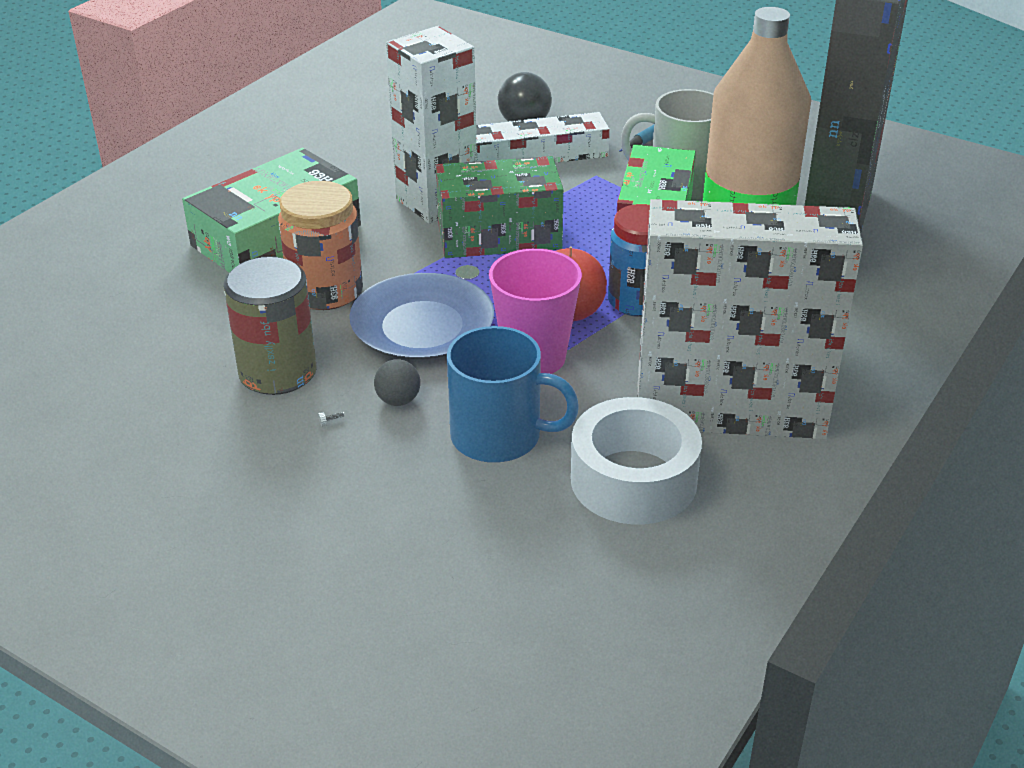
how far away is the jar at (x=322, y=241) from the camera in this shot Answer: 1306 mm
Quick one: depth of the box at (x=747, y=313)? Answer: 1127 mm
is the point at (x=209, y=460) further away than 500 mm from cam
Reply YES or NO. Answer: YES
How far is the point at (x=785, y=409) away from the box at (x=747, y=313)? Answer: 111 mm
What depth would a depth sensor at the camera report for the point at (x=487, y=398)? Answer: 1137 mm
